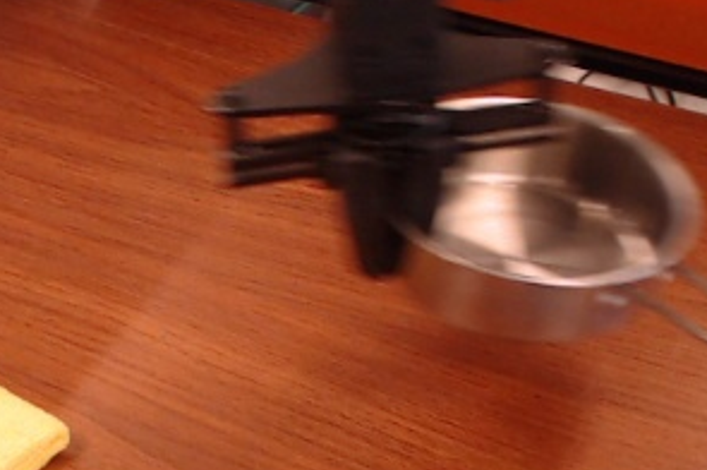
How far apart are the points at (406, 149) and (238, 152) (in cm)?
5.0
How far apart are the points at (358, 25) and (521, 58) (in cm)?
5.4
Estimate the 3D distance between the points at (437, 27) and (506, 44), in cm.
3.5
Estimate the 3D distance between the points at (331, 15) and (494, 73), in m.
0.051
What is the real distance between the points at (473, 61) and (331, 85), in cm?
4.1
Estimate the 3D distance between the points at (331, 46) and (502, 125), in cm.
5.5
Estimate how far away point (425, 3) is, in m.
0.390
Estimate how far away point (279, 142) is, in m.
0.427
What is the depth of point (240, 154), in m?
0.425
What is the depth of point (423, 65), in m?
0.404
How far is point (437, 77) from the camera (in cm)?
40.7
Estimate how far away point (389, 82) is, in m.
0.406
